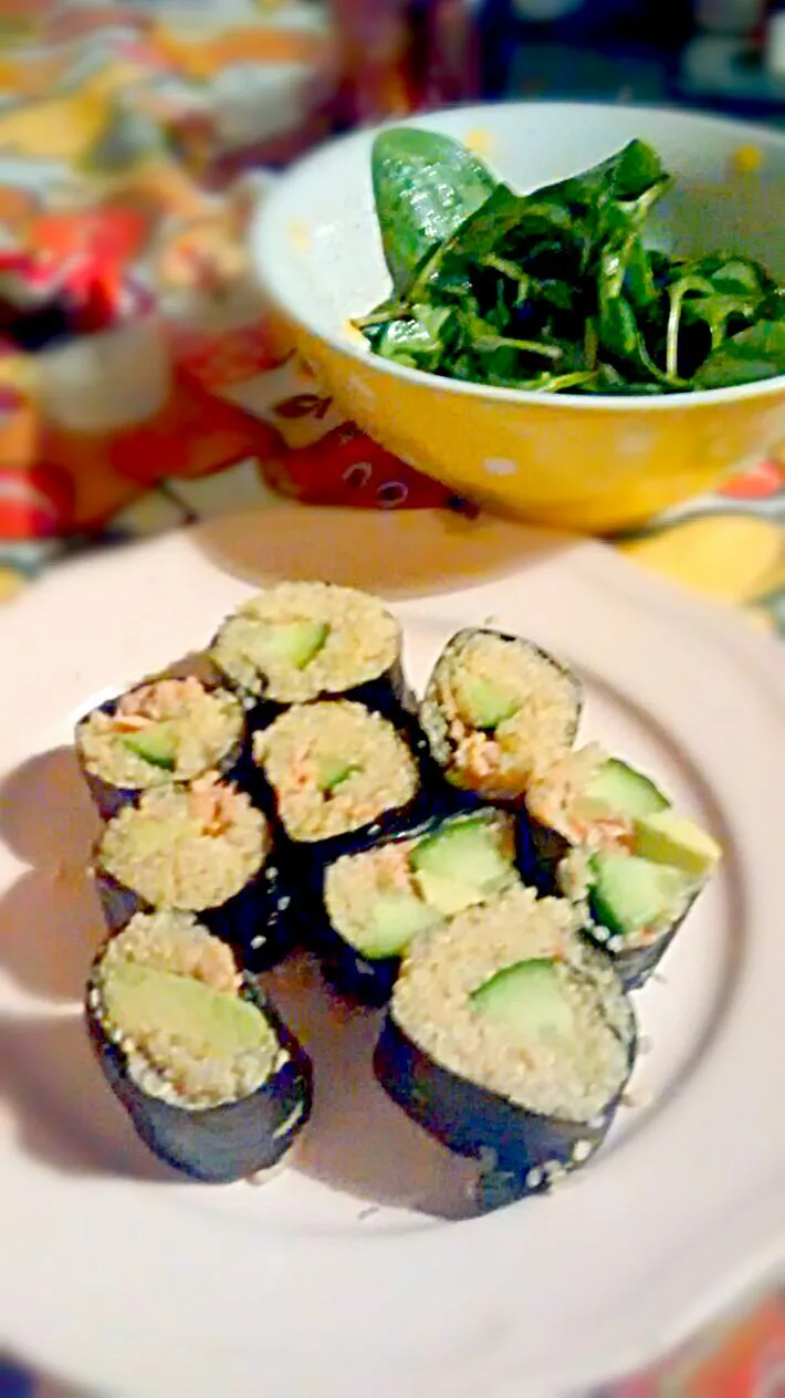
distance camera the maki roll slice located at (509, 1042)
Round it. 40 centimetres.
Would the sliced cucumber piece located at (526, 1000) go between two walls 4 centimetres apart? Yep.
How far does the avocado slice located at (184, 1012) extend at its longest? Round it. 3 centimetres.
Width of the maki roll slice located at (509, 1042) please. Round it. 5 centimetres.
